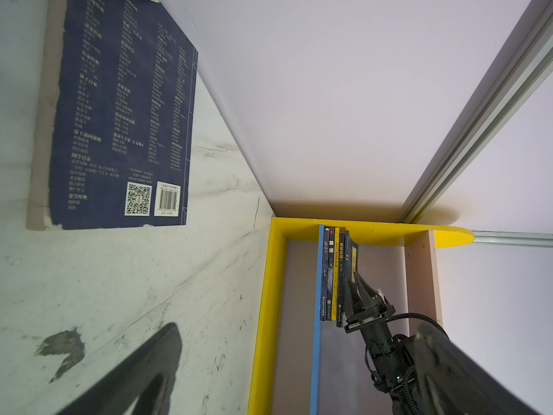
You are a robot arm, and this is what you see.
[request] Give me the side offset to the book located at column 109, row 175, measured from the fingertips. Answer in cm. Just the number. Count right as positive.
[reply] -13.7
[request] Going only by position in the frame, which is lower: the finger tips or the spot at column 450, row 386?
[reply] the spot at column 450, row 386
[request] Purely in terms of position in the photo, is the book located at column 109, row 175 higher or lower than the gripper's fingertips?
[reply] higher
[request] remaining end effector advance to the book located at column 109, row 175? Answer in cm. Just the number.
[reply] 10.2
